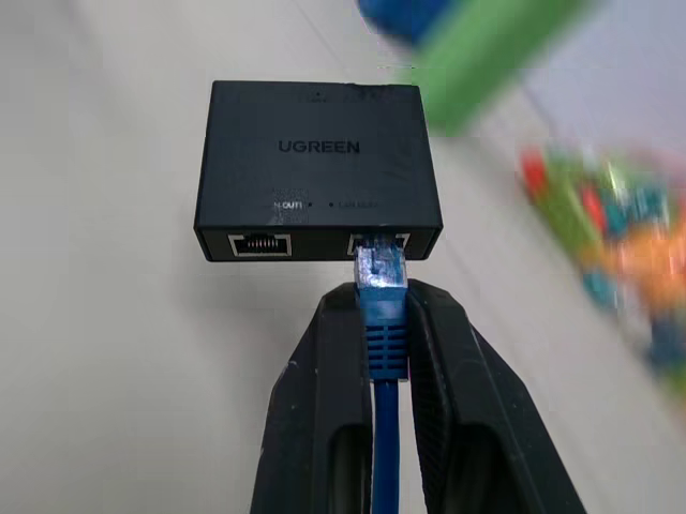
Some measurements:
(1) Looking at this photo, would you say the point at (160, 338) is nearer to the camera than the point at (491, 382)?
Solution: no
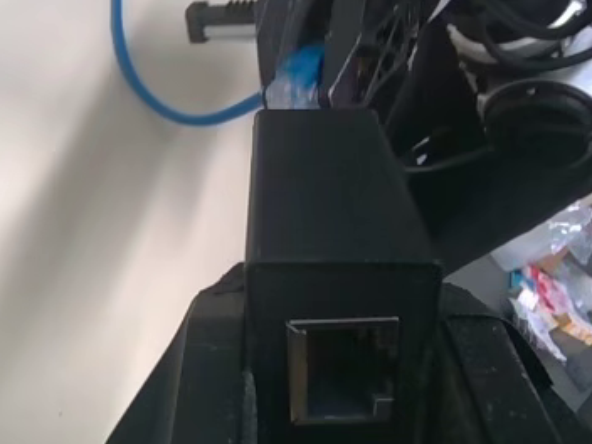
(2) Looking at this photo, would you say the point at (234, 285) is nearer to the camera than the point at (591, 66)?
Solution: yes
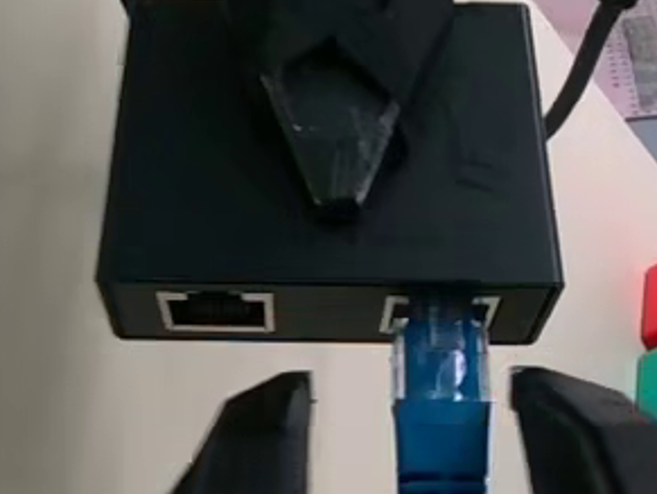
(3) Looking at this photo, would you say the point at (287, 463) is nearer to the camera than the point at (141, 93)?
Solution: yes
